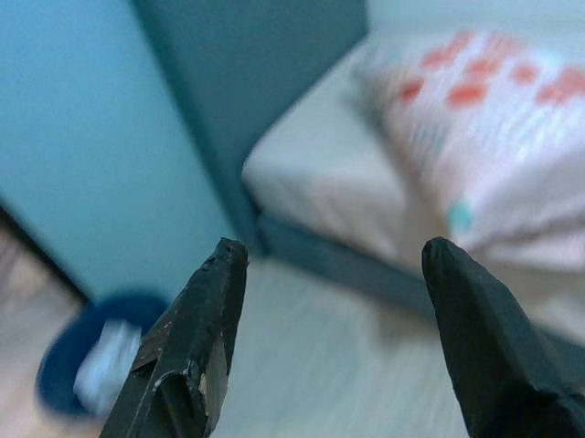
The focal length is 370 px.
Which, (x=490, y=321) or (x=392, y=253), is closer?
(x=490, y=321)

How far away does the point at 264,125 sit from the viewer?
1023mm

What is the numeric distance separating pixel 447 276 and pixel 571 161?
0.515 metres

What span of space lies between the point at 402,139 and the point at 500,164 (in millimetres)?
224

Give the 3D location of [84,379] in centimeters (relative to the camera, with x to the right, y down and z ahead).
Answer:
(-46.4, 35.6, 81.9)

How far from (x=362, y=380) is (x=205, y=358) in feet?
2.927

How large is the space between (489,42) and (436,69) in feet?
0.413

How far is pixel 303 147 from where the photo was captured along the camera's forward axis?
0.891 meters

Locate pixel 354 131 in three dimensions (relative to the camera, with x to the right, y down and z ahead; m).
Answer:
(0.139, -0.204, 0.880)

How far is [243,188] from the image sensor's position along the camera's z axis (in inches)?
39.80

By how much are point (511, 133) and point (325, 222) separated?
0.450 m

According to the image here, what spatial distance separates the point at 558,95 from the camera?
52.6cm

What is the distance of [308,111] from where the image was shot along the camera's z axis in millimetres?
1009

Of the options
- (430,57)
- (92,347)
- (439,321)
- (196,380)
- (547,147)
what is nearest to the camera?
(196,380)

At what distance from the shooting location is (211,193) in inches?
41.18

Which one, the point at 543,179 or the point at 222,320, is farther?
the point at 543,179

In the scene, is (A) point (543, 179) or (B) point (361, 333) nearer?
(A) point (543, 179)

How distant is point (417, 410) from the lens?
803 mm

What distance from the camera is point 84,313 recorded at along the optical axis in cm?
85.2

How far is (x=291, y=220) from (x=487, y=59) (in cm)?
55.7

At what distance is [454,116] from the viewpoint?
582 millimetres

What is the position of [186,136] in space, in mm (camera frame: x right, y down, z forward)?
(-266, -202, 917)

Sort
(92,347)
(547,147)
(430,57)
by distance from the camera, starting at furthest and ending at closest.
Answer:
(92,347) → (430,57) → (547,147)
